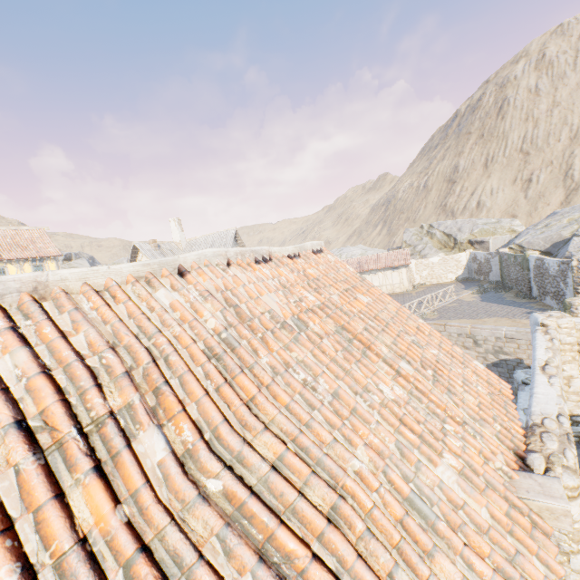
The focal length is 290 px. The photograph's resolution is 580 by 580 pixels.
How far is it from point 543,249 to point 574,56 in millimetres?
67883

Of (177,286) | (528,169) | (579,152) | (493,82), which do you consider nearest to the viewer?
(177,286)

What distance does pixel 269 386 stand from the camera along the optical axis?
239cm

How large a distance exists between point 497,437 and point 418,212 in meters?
71.7

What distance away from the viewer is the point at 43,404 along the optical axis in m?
1.53

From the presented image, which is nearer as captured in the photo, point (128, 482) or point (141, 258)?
point (128, 482)

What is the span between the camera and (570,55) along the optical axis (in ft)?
197

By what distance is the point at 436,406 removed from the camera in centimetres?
342

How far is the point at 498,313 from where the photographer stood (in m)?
18.5

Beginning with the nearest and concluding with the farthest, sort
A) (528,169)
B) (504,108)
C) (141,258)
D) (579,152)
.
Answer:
(141,258) < (579,152) < (528,169) < (504,108)

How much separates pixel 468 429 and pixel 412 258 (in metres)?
33.7

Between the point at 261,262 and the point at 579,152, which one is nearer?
the point at 261,262

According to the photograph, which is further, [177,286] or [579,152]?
[579,152]

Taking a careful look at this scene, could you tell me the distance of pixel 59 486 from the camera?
1338mm

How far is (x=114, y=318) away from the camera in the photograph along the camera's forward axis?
2.16 meters

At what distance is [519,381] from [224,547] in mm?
10151

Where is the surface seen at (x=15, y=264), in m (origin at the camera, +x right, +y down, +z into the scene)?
(-22.44, -2.11, 23.73)

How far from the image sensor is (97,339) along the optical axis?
1.96m

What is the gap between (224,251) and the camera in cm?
370

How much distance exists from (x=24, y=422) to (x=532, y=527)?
3848 mm

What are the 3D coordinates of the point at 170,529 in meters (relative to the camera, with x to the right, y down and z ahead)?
(-0.56, 1.12, 1.36)

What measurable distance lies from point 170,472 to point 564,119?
77751 millimetres

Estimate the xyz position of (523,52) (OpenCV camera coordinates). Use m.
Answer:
(59.19, -60.34, 73.56)
